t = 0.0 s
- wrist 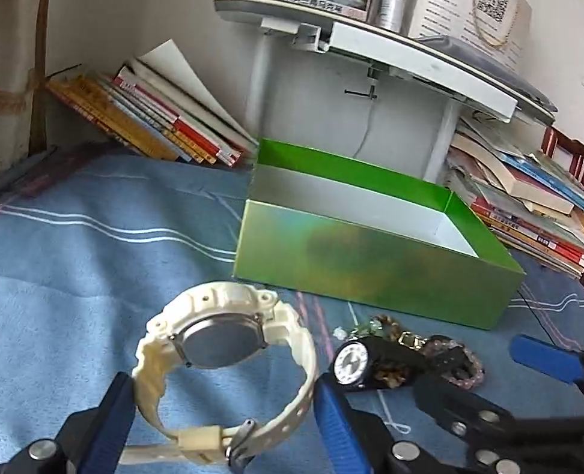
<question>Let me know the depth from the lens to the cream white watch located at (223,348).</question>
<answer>4.9 in.</answer>
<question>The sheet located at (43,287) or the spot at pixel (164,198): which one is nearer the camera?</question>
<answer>The sheet located at (43,287).</answer>
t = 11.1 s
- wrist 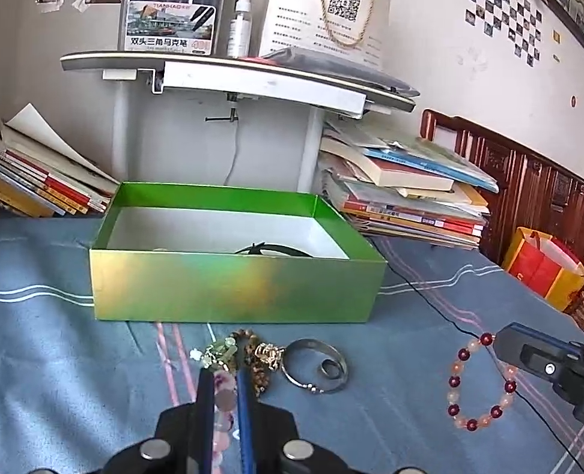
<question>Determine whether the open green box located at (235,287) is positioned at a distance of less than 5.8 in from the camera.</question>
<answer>No.</answer>
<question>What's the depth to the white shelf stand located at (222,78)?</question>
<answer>14.6 in.</answer>
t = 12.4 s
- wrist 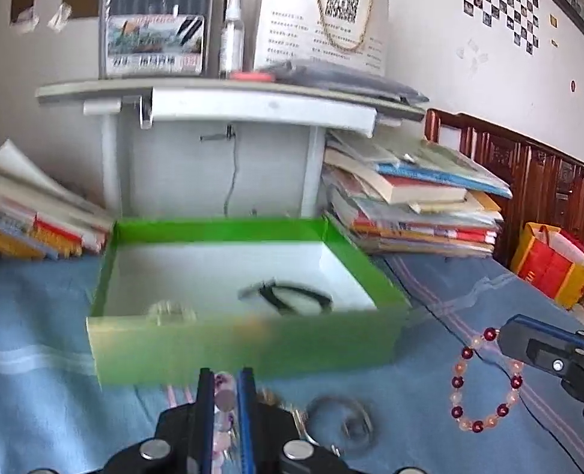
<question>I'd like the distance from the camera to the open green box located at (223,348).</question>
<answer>10.9 in.</answer>
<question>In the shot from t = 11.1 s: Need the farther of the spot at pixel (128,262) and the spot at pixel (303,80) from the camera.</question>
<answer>The spot at pixel (303,80).</answer>
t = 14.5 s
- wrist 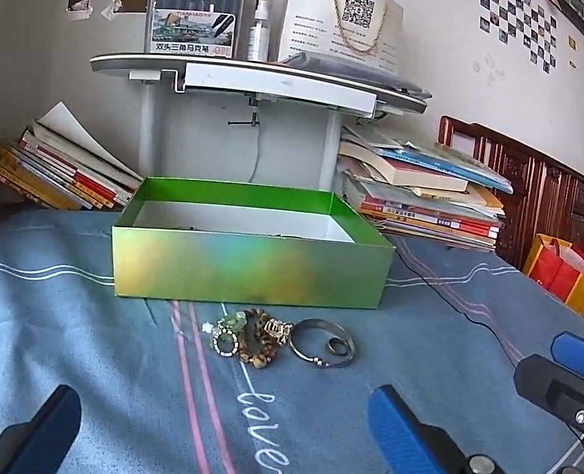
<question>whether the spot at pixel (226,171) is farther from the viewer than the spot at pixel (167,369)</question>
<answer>Yes.</answer>
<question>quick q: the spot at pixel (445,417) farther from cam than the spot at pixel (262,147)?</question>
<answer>No.</answer>
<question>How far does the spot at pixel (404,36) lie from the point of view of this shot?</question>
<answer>29.2 in.</answer>
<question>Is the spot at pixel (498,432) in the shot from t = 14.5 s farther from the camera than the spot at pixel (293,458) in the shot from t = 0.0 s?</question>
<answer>Yes.</answer>
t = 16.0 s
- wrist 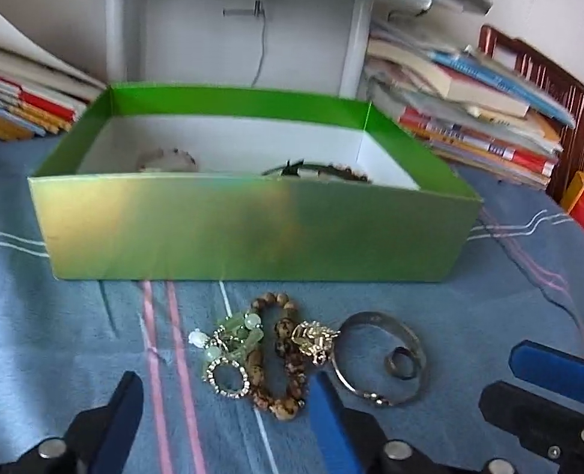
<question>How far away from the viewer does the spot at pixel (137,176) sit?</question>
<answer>6.7 in.</answer>
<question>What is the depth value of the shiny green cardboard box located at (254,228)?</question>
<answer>8.0 in.</answer>
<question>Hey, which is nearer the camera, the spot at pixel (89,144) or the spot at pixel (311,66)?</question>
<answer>The spot at pixel (89,144).</answer>
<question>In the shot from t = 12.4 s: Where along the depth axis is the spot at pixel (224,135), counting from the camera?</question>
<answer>24.1 in.</answer>
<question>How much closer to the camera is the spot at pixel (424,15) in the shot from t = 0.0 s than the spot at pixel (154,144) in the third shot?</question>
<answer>4.3 in.</answer>
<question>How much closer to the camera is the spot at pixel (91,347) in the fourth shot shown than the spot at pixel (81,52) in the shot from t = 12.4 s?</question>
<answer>8.8 in.</answer>
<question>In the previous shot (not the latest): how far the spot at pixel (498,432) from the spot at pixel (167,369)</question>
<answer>10.8 in.</answer>
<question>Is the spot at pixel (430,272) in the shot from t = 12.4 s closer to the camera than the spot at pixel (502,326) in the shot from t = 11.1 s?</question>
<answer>No.</answer>
